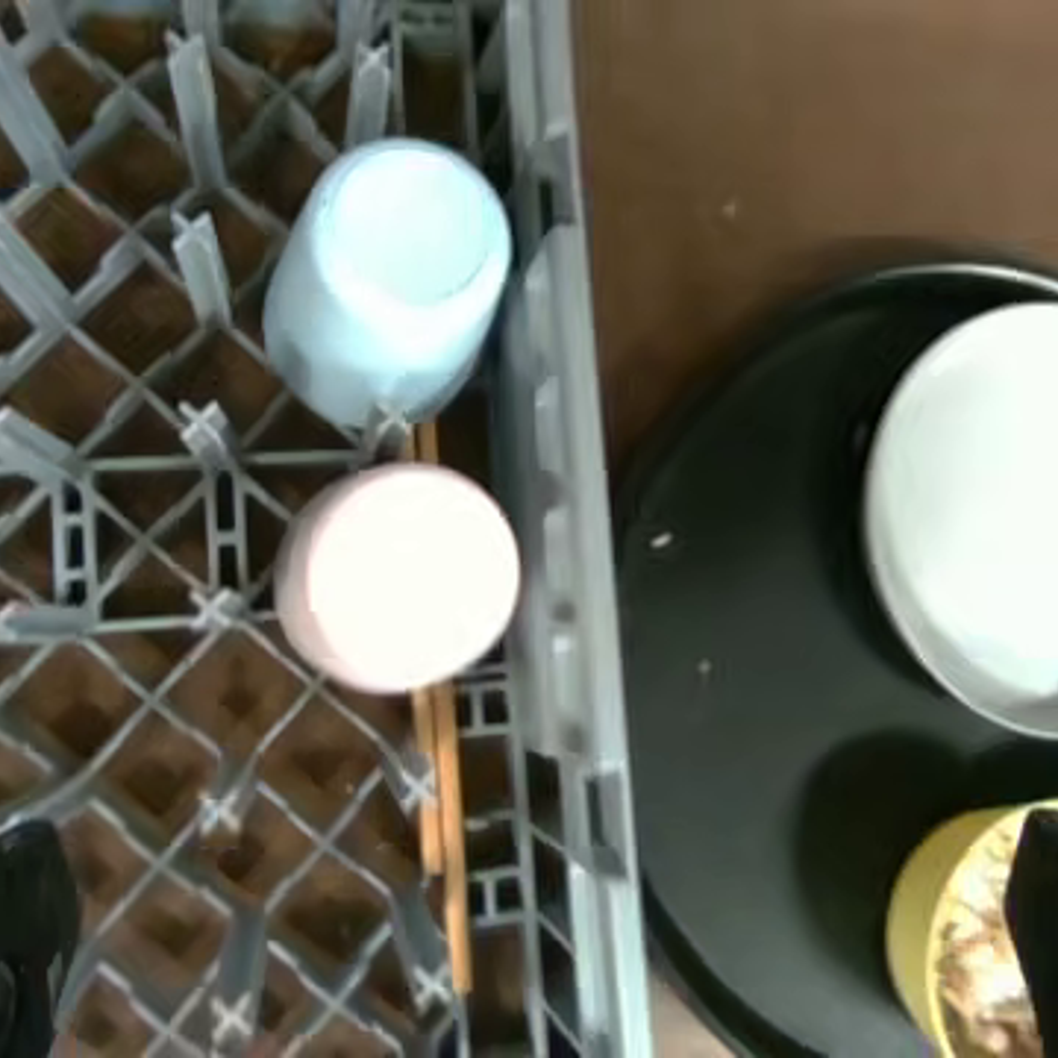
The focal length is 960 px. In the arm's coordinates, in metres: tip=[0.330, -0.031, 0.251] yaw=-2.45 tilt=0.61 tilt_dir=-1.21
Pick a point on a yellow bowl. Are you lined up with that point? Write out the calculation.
Yellow bowl: at (944, 918)
Where the gripper would land if it went straight down: (386, 699)
Error right in the picture: about 0.210 m
Error up in the picture: about -0.080 m
Picture right, in the arm's axes = (cos(yaw), sin(yaw)) = (cos(-2.45), sin(-2.45)) = (-0.770, -0.638)
Picture up, in the arm's axes = (-sin(yaw), cos(yaw)) = (0.638, -0.770)
Move = error right * picture right + error up * picture up = 0.210 * (-0.770, -0.638) + (-0.080) * (0.638, -0.770) = (-0.213, -0.072) m
Target = tip + move = (0.330, -0.031) + (-0.213, -0.072) = (0.117, -0.103) m
Length of the move = sqrt((-0.213)^2 + (-0.072)^2) = 0.225 m
Lined up (within 0.02 m)? 0.225 >= 0.02, so no
